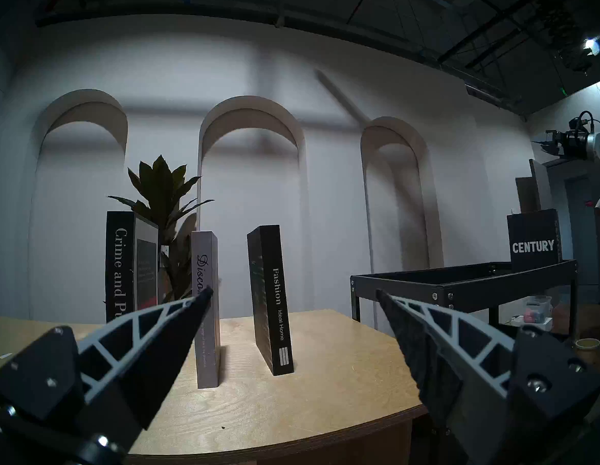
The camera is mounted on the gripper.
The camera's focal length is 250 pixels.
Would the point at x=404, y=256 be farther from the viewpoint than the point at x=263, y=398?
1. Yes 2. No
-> 1
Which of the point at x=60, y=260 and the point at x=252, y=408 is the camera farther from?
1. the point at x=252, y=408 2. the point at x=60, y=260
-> 2
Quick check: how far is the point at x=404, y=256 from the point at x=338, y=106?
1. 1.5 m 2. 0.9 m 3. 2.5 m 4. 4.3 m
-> 1
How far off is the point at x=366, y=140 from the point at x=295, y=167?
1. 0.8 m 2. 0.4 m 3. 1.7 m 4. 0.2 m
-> 1
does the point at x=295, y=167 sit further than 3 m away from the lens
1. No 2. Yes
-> 1
